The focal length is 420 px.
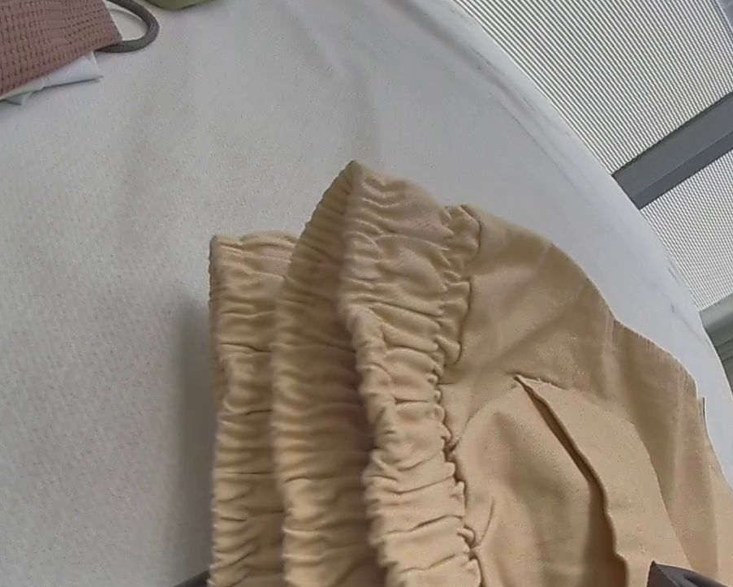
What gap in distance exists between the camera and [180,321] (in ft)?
0.334

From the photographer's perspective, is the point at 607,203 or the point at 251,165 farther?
the point at 607,203

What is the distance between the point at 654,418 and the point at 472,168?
0.193m

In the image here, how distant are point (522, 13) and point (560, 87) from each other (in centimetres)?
24.8

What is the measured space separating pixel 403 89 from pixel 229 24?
0.124 meters

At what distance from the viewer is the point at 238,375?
0.259 ft

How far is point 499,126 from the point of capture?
38.6cm

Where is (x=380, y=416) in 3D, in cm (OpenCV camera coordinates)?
(0.2, 2.0, 6.7)

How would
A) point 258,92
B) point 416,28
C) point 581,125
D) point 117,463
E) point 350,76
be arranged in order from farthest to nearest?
point 581,125, point 416,28, point 350,76, point 258,92, point 117,463

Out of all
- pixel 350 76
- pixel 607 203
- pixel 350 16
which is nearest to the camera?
pixel 350 76

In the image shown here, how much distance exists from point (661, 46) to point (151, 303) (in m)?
1.454

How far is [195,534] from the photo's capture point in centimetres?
7.5

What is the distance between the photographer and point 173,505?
0.076 m

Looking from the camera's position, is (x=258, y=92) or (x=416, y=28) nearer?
(x=258, y=92)

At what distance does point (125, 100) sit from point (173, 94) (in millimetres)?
19

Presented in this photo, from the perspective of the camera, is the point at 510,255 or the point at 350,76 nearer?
the point at 510,255

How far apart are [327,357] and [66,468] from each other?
5.5cm

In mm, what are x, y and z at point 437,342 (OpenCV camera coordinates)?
(15, 10, 86)

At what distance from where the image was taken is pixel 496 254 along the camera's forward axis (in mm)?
99

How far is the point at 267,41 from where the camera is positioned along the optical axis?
0.203 meters

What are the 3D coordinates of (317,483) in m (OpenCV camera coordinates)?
(-0.009, 0.030, 0.064)

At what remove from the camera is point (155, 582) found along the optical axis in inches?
2.56

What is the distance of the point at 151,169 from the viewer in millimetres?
122
